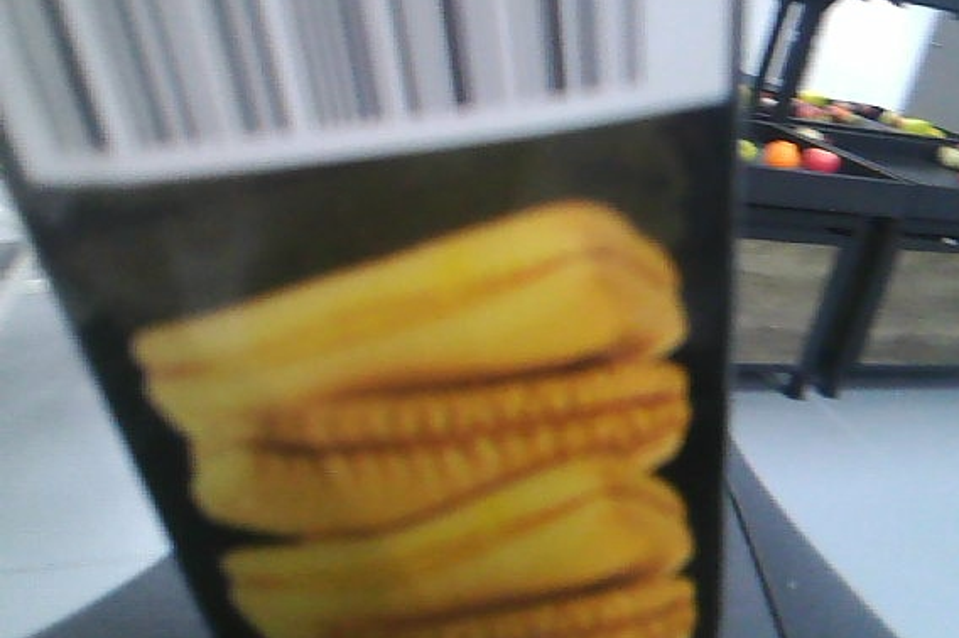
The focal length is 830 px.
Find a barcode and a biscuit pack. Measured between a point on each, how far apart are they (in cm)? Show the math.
Barcode: at (193, 29), depth ≈ 5.0 cm
Biscuit pack: at (373, 194), depth ≈ 5.3 cm
Offset in the image plane ≈ 1.4 cm
Depth offset = 5.3 - 5.0 = 0.3 cm
Distance = √(offset in the image plane² + depth offset²) = √(1.4² + 0.3²) = 1.4 cm
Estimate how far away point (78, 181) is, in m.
0.05
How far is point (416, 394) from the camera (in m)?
0.06
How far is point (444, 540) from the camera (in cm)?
5.8
